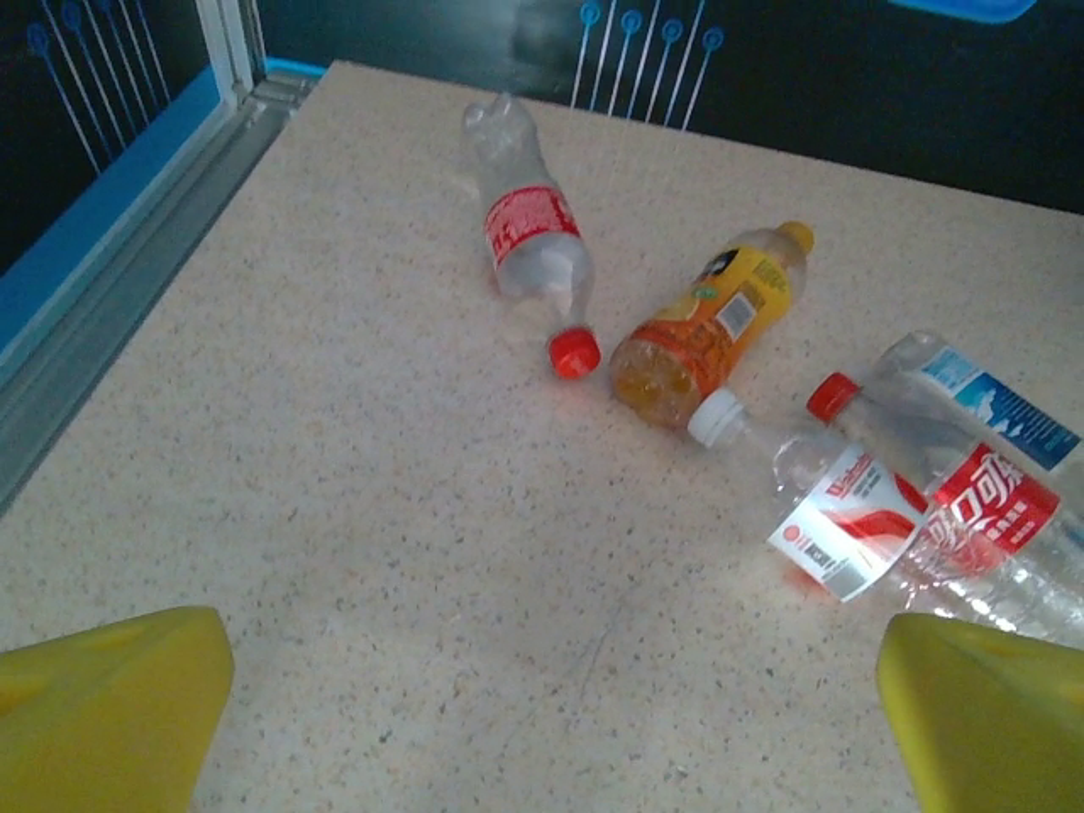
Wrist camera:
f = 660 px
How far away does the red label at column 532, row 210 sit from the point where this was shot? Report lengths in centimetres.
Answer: 42.8 cm
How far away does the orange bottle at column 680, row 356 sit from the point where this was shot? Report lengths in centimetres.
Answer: 36.4 cm
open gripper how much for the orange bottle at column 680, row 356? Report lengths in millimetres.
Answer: 49 mm
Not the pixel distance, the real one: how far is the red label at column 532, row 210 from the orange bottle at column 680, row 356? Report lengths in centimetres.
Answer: 14.4 cm
